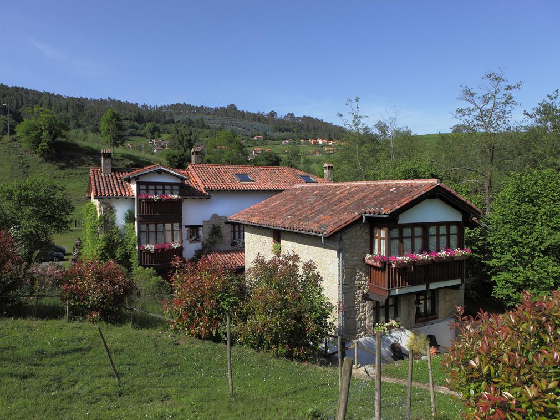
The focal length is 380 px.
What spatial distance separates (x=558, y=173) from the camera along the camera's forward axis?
1673 cm

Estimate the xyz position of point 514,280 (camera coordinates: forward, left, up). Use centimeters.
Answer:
(1593, -994, -298)

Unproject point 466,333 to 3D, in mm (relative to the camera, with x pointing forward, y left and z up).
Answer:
(4828, -2393, -1579)

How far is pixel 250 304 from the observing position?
11.6 metres

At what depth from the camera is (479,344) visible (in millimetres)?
4394

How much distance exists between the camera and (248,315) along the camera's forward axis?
12.0 meters

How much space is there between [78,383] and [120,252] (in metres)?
13.4

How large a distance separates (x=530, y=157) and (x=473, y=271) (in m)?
13.3

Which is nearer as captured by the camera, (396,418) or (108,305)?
(396,418)

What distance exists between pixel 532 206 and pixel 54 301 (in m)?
19.6

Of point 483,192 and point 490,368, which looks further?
point 483,192

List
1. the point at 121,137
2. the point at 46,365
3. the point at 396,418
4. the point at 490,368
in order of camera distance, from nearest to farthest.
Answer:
the point at 490,368
the point at 396,418
the point at 46,365
the point at 121,137

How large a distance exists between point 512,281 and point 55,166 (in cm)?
6121

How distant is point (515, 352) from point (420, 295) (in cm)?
1238

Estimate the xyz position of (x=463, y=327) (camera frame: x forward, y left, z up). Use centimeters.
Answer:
(510, -248, -159)

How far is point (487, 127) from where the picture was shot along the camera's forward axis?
2517 cm

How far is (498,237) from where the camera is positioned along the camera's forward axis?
16691 mm

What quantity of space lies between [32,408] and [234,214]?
15851 mm

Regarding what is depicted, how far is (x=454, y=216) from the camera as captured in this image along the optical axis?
49.3 feet

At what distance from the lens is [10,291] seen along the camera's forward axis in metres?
12.7

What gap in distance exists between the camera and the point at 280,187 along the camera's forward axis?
2501 cm

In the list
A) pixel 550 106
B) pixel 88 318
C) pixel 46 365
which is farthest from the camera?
pixel 550 106

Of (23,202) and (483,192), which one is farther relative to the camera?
(483,192)
